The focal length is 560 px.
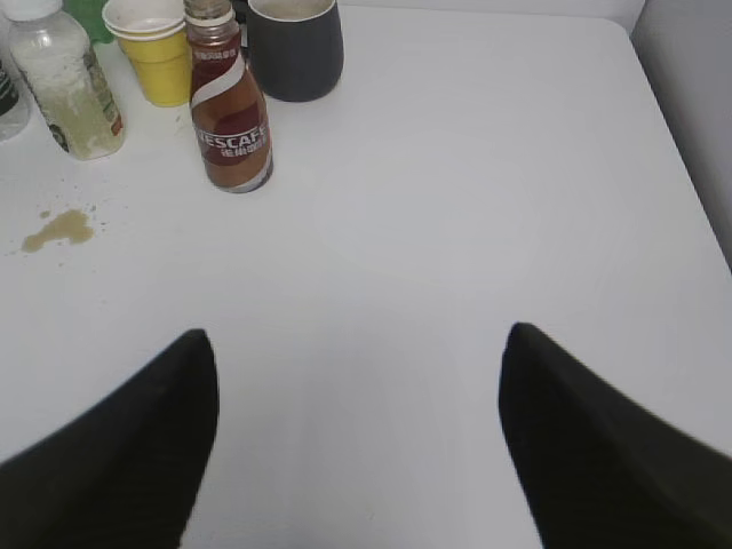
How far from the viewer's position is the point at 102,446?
0.076 metres

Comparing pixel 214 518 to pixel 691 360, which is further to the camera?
pixel 691 360

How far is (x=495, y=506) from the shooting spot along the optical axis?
32.2 centimetres

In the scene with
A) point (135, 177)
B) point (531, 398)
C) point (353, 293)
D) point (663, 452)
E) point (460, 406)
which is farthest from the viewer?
point (135, 177)

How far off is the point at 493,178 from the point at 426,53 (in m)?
0.187

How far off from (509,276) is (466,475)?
151mm

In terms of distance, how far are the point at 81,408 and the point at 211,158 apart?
0.643ft

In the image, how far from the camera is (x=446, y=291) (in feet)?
1.344

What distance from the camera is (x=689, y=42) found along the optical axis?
54.1 centimetres

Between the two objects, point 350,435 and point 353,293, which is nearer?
point 350,435

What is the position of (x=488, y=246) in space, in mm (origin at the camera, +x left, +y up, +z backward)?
(-93, 5, -436)

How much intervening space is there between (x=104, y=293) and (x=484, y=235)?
28.4cm

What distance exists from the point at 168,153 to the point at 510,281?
12.04 inches

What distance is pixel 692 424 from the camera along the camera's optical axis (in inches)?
14.01

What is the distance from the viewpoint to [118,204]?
44.9 centimetres

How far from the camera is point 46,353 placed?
369 millimetres

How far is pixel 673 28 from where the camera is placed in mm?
570

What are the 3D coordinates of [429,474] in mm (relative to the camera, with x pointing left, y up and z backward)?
(-36, -130, -332)

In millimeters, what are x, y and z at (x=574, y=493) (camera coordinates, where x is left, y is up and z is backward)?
(-31, -36, -86)

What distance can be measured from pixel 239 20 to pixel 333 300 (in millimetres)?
306

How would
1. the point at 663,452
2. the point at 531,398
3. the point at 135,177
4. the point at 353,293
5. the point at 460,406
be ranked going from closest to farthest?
the point at 663,452 < the point at 531,398 < the point at 460,406 < the point at 353,293 < the point at 135,177

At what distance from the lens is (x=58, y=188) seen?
457 millimetres

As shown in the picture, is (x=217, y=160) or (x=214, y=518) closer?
(x=214, y=518)
